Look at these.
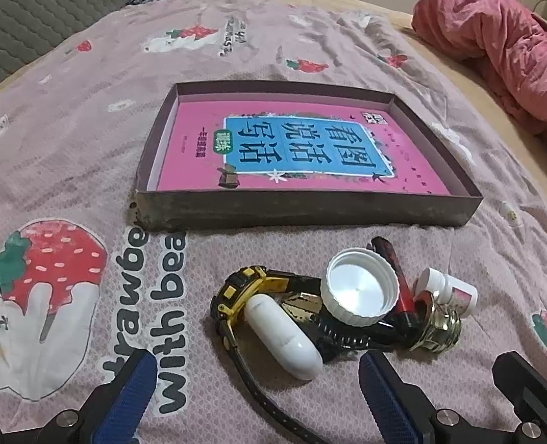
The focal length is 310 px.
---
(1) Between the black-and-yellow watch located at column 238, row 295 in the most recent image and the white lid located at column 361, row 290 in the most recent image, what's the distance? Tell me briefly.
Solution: roughly 7.9 cm
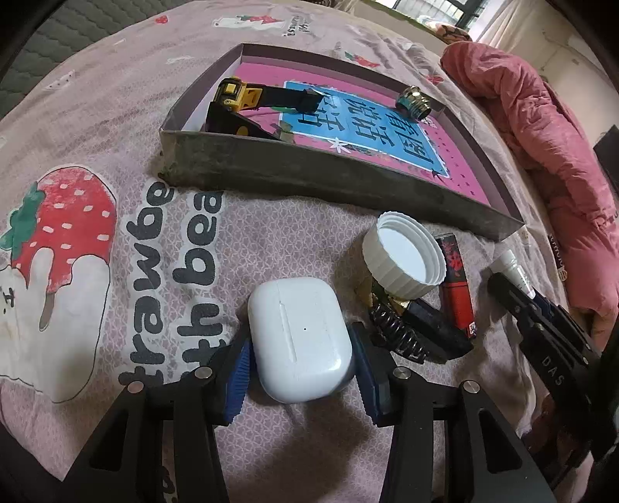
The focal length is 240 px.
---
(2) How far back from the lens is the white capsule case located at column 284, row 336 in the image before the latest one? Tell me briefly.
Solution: 16.1 cm from the camera.
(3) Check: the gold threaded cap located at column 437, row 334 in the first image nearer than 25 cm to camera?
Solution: Yes.
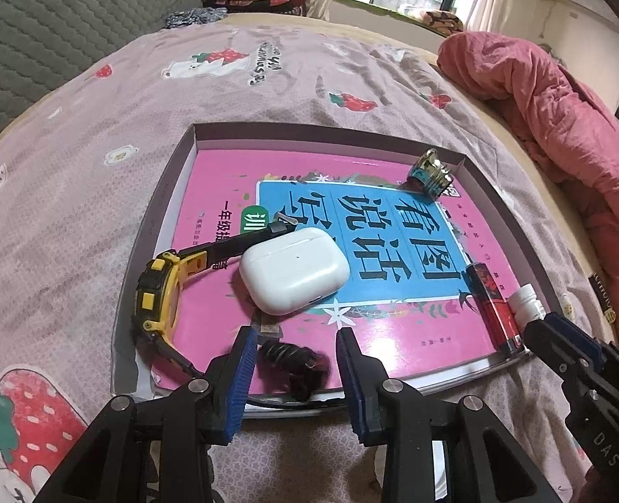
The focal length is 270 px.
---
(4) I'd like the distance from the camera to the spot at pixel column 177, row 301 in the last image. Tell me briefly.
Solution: Depth: 12.7 cm.
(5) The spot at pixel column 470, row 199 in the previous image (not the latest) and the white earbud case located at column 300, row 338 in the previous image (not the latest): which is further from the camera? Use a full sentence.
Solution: The spot at pixel column 470, row 199 in the previous image (not the latest), it's more distant.
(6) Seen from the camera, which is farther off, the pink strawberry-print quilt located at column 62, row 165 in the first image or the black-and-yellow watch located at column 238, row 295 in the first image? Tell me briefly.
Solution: The pink strawberry-print quilt lies farther out.
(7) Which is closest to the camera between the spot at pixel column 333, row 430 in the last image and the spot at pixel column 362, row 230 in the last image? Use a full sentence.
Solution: That's the spot at pixel column 333, row 430 in the last image.
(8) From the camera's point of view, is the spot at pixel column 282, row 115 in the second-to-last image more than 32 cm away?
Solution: No.
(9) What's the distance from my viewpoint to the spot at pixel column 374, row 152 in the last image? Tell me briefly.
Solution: Maybe 26.2 cm.
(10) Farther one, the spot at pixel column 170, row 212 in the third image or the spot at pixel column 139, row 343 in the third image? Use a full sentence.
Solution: The spot at pixel column 170, row 212 in the third image is more distant.
